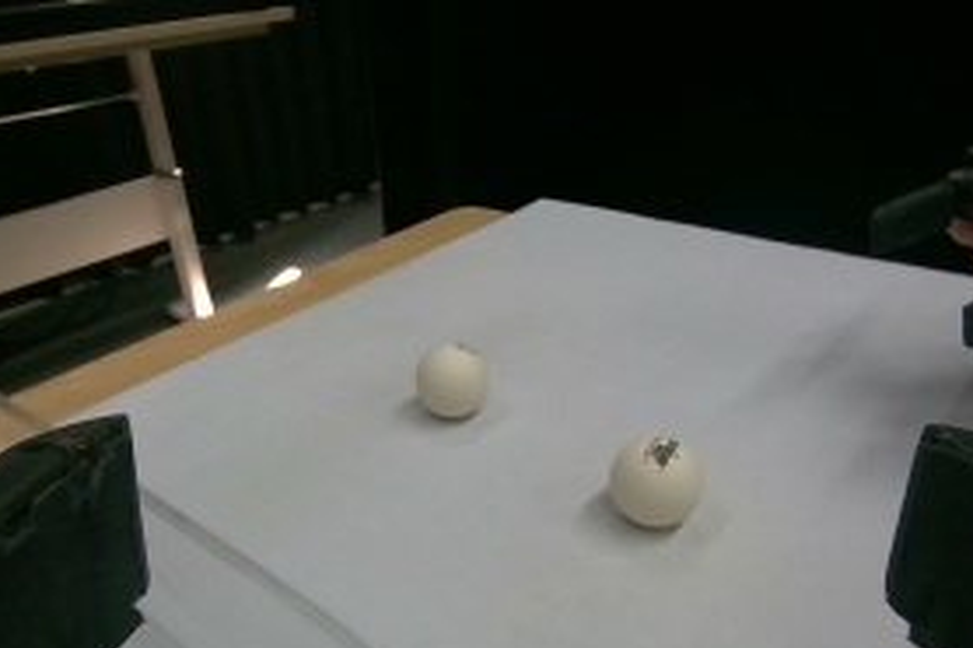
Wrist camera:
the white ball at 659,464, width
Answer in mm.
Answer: 38
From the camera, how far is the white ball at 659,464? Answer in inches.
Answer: 12.6
